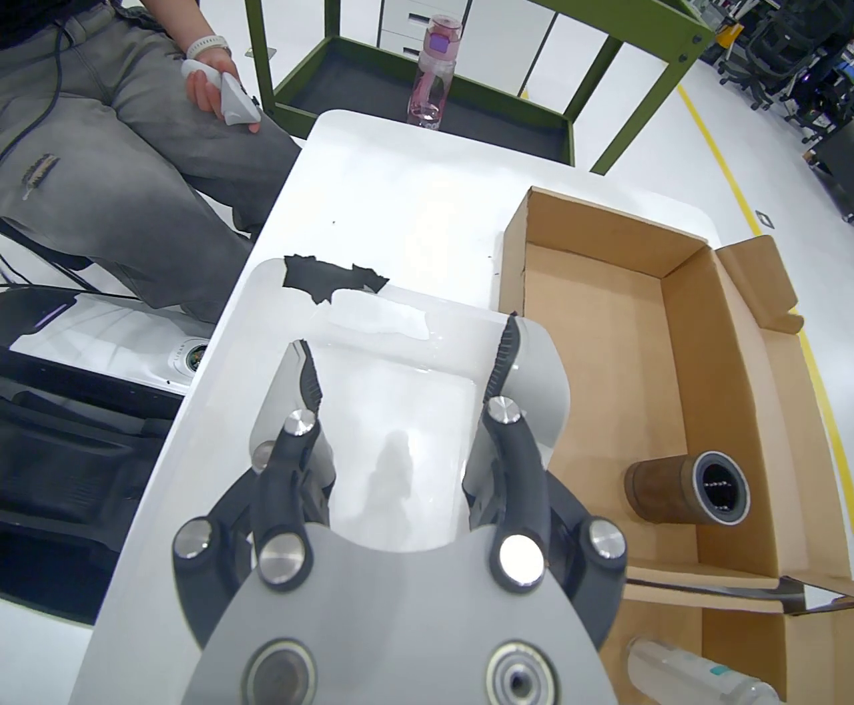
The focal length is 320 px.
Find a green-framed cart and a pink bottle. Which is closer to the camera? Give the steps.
Green-framed cart: at (612, 20), depth ≈ 38.5 cm
Pink bottle: at (432, 72), depth ≈ 61.4 cm
Comparison: 38.5 < 61.4
Closer: green-framed cart
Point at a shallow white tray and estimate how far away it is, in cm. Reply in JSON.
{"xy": [372, 400], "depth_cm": 27.8}
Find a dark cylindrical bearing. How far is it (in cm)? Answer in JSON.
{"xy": [686, 488], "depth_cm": 21.4}
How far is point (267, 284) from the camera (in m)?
0.21
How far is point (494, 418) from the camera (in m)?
0.09
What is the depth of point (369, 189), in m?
0.38
